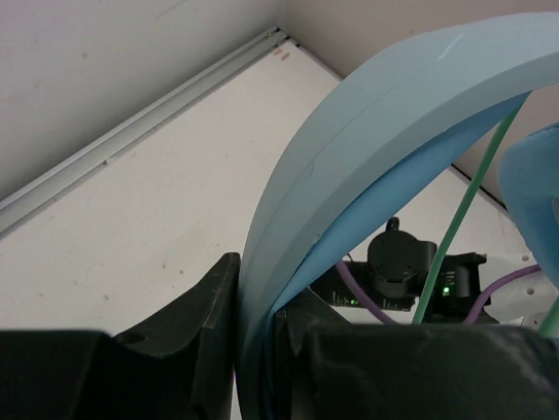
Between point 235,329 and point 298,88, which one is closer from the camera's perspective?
point 235,329

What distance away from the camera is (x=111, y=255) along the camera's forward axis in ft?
1.873

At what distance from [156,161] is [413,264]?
1.466 feet

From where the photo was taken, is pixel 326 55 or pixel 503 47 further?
pixel 326 55

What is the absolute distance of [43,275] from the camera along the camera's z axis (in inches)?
21.05

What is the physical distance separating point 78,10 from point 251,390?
0.548 m

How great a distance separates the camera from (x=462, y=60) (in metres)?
0.082

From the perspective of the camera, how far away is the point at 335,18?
0.849 m

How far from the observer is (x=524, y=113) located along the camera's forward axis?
0.743 m

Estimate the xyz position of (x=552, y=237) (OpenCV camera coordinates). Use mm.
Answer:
(114, 11, 169)

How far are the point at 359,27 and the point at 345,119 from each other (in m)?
0.829

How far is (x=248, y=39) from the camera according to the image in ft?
2.867

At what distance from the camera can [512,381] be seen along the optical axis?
30 millimetres

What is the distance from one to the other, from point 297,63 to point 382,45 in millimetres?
177

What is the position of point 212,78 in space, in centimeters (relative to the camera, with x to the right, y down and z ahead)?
(-13.1, -25.6, 78.8)

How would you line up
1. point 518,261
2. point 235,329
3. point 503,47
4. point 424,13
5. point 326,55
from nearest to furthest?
1. point 503,47
2. point 235,329
3. point 518,261
4. point 424,13
5. point 326,55

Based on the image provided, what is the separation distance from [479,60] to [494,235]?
31.83 inches

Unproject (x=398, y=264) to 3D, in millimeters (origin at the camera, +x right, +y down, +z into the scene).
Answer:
(118, 54, 399)

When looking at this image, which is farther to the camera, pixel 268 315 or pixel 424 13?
pixel 424 13

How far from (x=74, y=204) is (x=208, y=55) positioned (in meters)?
0.398

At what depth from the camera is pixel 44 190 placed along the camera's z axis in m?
0.599

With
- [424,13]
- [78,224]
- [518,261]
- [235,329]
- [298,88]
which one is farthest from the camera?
[298,88]

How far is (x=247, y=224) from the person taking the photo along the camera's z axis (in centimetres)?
65.0
